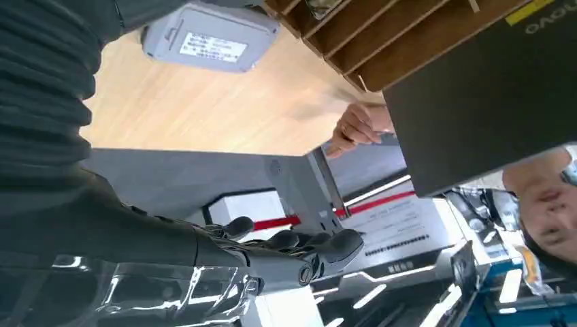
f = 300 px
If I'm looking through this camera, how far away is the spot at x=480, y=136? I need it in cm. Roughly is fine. Estimated at 28cm.
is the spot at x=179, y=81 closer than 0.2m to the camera no
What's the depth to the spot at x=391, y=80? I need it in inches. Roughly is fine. Roughly 10in from the viewpoint.
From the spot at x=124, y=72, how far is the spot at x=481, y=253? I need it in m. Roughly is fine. They're about 5.83m apart.
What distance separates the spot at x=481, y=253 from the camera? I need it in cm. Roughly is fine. Its depth is about 483cm.
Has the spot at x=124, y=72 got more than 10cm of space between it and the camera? yes
